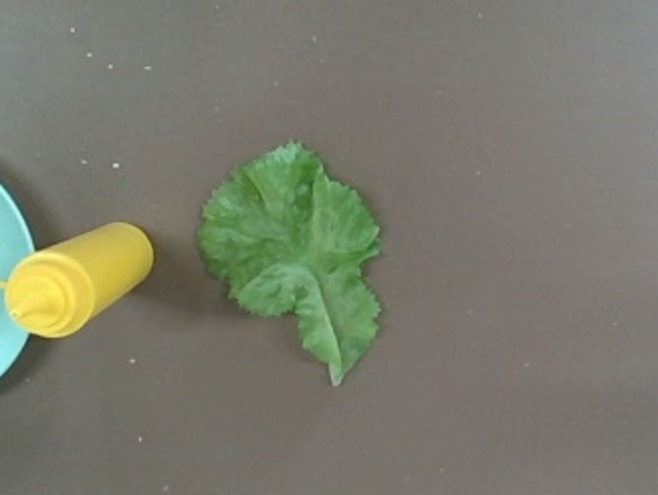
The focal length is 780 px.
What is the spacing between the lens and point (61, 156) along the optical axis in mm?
558

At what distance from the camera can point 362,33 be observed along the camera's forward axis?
0.54 metres

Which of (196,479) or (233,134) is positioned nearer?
(233,134)

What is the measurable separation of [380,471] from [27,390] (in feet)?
0.88

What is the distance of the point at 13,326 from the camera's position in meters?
0.56

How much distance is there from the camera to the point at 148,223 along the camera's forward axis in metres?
0.56

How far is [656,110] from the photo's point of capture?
0.53 metres

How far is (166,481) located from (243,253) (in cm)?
18.7

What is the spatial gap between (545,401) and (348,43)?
0.965 ft

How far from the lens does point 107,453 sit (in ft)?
1.93

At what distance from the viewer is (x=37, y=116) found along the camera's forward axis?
21.82 inches

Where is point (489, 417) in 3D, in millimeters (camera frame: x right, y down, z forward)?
(119, 126, 573)

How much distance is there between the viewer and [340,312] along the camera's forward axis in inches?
21.84

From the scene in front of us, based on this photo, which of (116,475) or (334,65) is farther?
(116,475)

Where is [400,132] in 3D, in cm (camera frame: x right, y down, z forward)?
(5.0, -8.0, 54.5)

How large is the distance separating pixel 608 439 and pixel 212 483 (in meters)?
0.30

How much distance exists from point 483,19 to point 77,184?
30.5cm

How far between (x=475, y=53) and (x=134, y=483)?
40.2cm

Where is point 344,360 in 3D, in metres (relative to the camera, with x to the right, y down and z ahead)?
(0.011, 0.082, 0.564)

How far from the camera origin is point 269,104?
54.7 cm

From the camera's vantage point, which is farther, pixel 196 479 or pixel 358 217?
pixel 196 479
